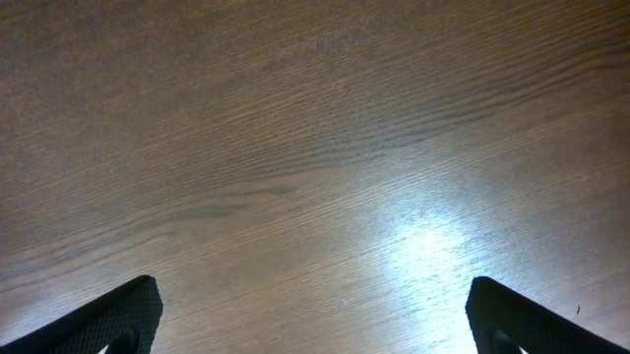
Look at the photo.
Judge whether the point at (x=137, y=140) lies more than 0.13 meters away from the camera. yes
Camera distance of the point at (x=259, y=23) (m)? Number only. 0.214
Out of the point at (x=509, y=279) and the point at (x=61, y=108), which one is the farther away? point at (x=509, y=279)
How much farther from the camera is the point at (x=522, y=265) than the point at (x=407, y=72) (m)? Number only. 0.059
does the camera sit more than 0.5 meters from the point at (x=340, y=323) no
